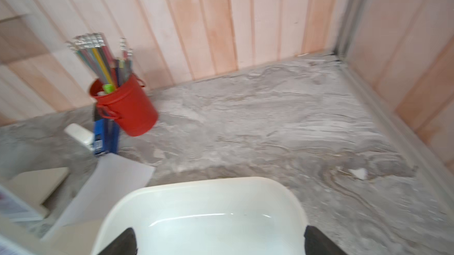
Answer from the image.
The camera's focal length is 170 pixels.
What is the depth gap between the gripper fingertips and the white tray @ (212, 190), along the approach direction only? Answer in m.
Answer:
0.119 m
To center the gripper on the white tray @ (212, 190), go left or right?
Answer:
Left
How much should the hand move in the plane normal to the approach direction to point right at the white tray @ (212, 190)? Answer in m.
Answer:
Left by 0.015 m / down by 0.075 m
